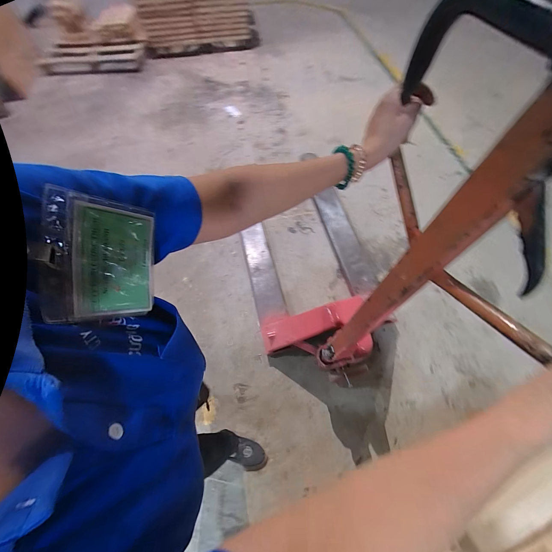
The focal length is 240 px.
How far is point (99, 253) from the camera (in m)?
0.20
